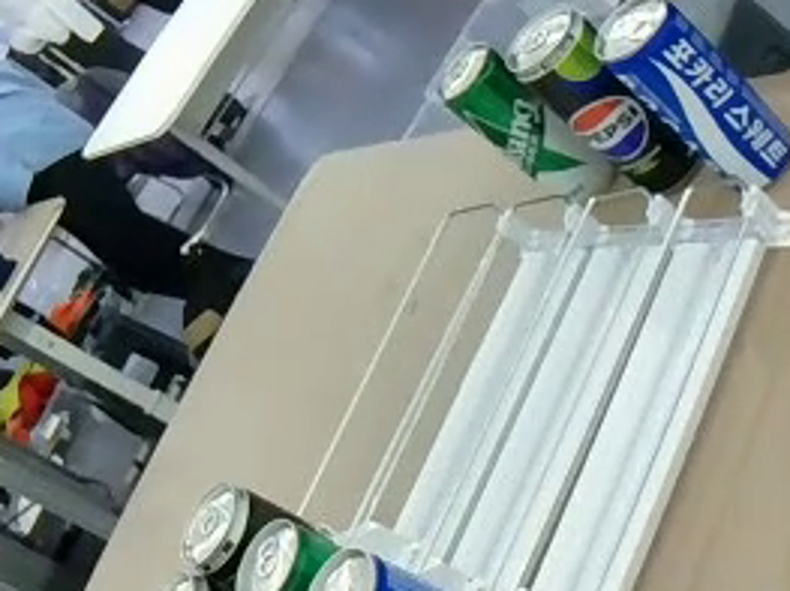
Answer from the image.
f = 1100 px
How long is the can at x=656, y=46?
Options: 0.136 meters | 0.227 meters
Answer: 0.136 meters
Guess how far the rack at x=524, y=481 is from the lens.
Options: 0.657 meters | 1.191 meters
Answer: 0.657 meters
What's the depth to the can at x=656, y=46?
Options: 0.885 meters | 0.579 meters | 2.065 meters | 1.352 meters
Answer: 0.579 meters
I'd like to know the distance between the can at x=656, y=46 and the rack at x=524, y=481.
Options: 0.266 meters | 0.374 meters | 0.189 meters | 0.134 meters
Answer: 0.266 meters
